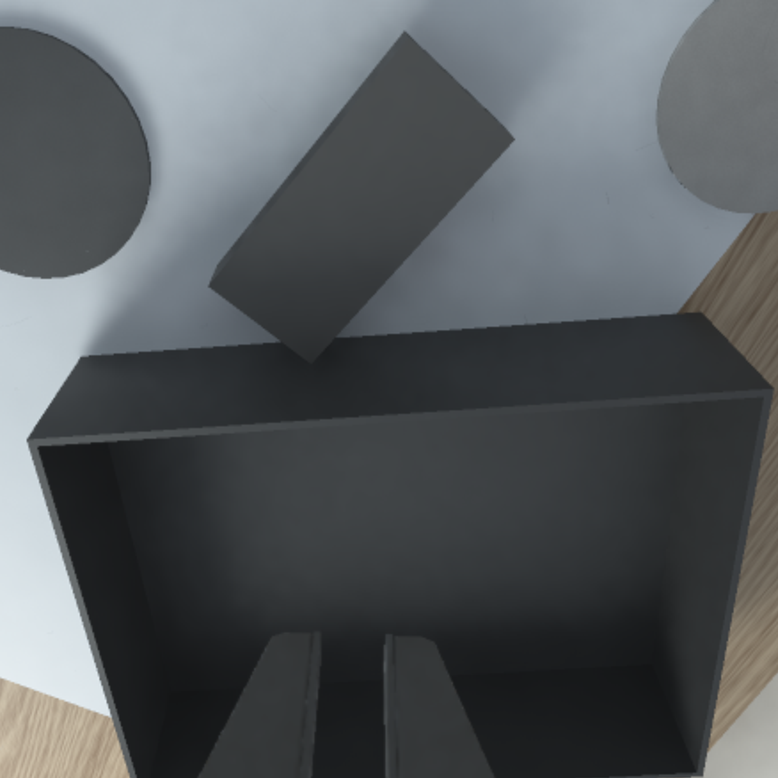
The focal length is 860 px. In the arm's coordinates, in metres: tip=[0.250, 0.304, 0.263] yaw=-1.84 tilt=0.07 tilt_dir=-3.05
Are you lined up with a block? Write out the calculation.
Block: pixel (361, 199)
Spot straight below the gripper: (352, 233)
Error right in the image ≈ 0.004 m
Error up in the image ≈ 0.013 m
Image right, in the arm's axes = (cos(yaw), sin(yaw)) = (cos(-1.84), sin(-1.84)) = (-0.266, -0.964)
Image up, in the arm's axes = (-sin(yaw), cos(yaw)) = (0.964, -0.266)
Move = error right * image right + error up * image up = 0.004 * (-0.266, -0.964) + 0.013 * (0.964, -0.266) = (0.011, -0.007) m
Goal = tip + move = (0.250, 0.304) + (0.011, -0.007) = (0.261, 0.297) m
Distance to move = sqrt(0.011^2 + (-0.007)^2) = 0.013 m
Lined up (within 0.02 m)? 0.013 < 0.02, so yes
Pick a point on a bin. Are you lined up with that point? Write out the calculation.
Bin: pixel (416, 537)
Spot straight below the gripper: (352, 233)
Error right in the image ≈ 0.037 m
Error up in the image ≈ -0.166 m
Image right, in the arm's axes = (cos(yaw), sin(yaw)) = (cos(-1.84), sin(-1.84)) = (-0.266, -0.964)
Image up, in the arm's axes = (-sin(yaw), cos(yaw)) = (0.964, -0.266)
Move = error right * image right + error up * image up = 0.037 * (-0.266, -0.964) + (-0.166) * (0.964, -0.266) = (-0.170, 0.008) m
Goal = tip + move = (0.250, 0.304) + (-0.170, 0.008) = (0.080, 0.312) m
Distance to move = sqrt((-0.170)^2 + 0.008^2) = 0.170 m
Lined up (within 0.02 m)? 0.170 >= 0.02, so no
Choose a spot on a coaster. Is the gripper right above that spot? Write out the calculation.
Coaster: pixel (25, 151)
Spot straight below the gripper: (352, 233)
Error right in the image ≈ -0.132 m
Error up in the image ≈ 0.024 m
Image right, in the arm's axes = (cos(yaw), sin(yaw)) = (cos(-1.84), sin(-1.84)) = (-0.266, -0.964)
Image up, in the arm's axes = (-sin(yaw), cos(yaw)) = (0.964, -0.266)
Move = error right * image right + error up * image up = -0.132 * (-0.266, -0.964) + 0.024 * (0.964, -0.266) = (0.058, 0.121) m
Goal = tip + move = (0.250, 0.304) + (0.058, 0.121) = (0.308, 0.425) m
Distance to move = sqrt(0.058^2 + 0.121^2) = 0.134 m
Lined up (within 0.02 m)? 0.134 >= 0.02, so no
